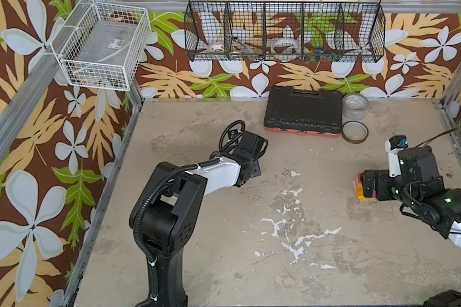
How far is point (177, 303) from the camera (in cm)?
64.8
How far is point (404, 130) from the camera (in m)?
1.150
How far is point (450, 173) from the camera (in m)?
1.027
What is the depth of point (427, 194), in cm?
60.8
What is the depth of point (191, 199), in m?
0.528
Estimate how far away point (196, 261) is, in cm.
87.4
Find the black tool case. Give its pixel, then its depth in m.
(319, 112), 1.137 m
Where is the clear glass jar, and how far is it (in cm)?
(354, 106), 120.7 cm
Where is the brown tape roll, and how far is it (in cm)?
(352, 132), 112.3 cm
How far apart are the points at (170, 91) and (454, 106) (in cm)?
109.3
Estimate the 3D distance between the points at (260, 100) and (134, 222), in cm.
80.4
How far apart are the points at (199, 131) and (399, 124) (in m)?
0.713
